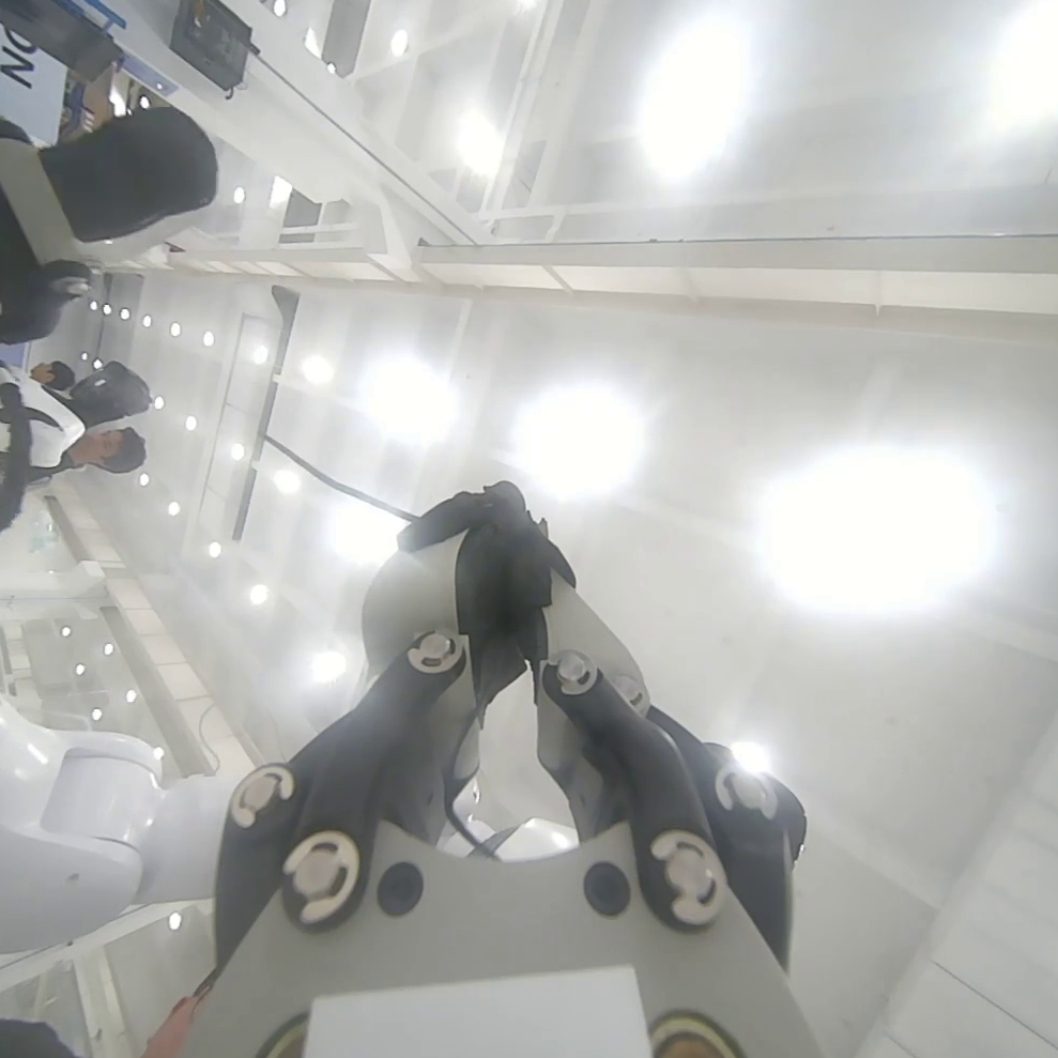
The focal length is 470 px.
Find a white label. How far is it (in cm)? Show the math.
Pixel: (470, 1040)
Opposite edges: (304, 1041), (648, 1041)
Size in the image = 648 - 304 = 344 px
Actual size ≈ 3.4 cm
Distance from the camera = focal length * actual size / size in the image = 470 * 3.4 / 344 = 4.6 cm
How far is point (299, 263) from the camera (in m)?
6.466
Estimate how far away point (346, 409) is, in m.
6.702
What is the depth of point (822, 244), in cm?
383.5
